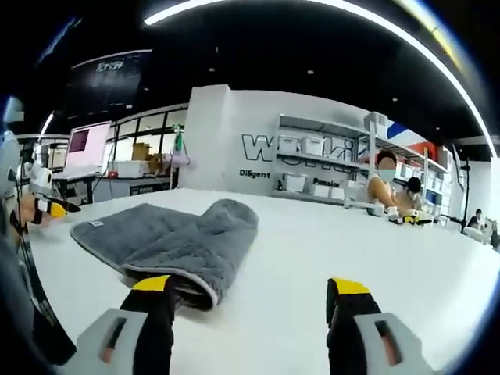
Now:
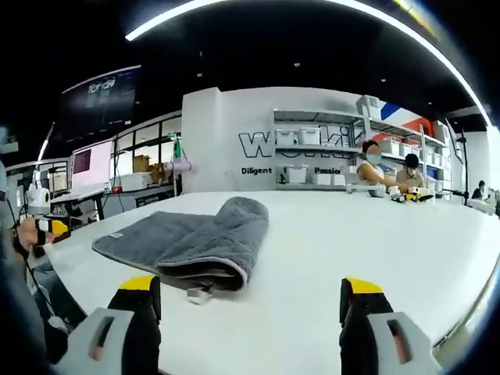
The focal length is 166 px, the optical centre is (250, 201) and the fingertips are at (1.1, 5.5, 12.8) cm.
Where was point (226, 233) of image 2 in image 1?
[206, 240]
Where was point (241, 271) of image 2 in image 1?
[211, 292]
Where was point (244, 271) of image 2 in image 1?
[215, 291]
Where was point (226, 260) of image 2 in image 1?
[194, 277]
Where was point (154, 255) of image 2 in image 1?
[127, 252]
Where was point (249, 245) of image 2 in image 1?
[228, 259]
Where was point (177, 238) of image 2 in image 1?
[155, 237]
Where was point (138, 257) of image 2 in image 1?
[111, 252]
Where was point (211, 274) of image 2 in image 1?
[177, 288]
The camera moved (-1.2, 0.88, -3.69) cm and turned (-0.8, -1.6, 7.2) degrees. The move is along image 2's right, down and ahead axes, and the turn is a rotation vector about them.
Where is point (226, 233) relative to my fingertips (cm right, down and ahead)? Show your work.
Match in image 1: (206, 240)
Lens distortion: too large to triangulate
Estimated depth ≈ 28.4 cm
Right of the camera = (x − centre x) × depth ÷ focal length = (226 − 250) × 28.4 ÷ 166 = -4.1 cm
Down from the camera = (y − centre y) × depth ÷ focal length = (233 − 201) × 28.4 ÷ 166 = 5.5 cm
Offset = (right, down, depth) − fingertips = (-4.1, 5.5, 28.4) − (1.1, 5.5, 12.8) = (-5.2, 0.0, 15.6) cm
Between the fingers? no
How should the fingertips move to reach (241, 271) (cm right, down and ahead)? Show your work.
Match in image 1: (211, 292)
Lens distortion: too large to triangulate
Estimated depth ≈ 17.6 cm
Right of the camera ≈ -1.0 cm
Down from the camera ≈ 7.9 cm
Offset = (right, down, depth) − fingertips = (-1.0, 7.9, 17.6) − (1.1, 5.5, 12.8) = (-2.1, 2.4, 4.8) cm
Between the fingers? no
